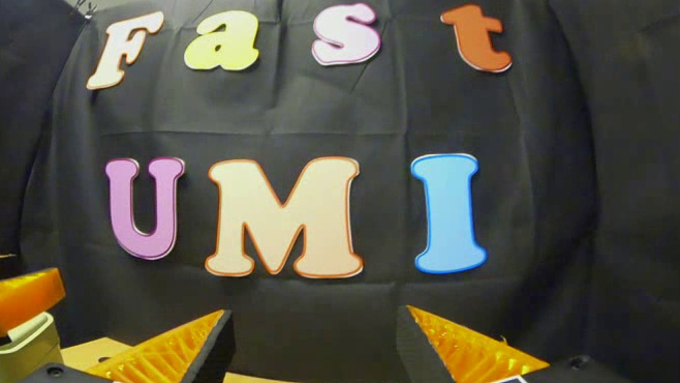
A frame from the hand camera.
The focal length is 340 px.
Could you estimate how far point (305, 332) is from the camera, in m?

Around 0.762 metres.

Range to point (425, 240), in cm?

Around 76.1 centimetres.

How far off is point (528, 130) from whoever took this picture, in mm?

Around 764 millimetres.

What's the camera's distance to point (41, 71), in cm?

Around 89.5 centimetres.

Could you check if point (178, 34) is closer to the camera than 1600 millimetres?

Yes.

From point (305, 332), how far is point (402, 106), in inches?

Around 26.7 inches.

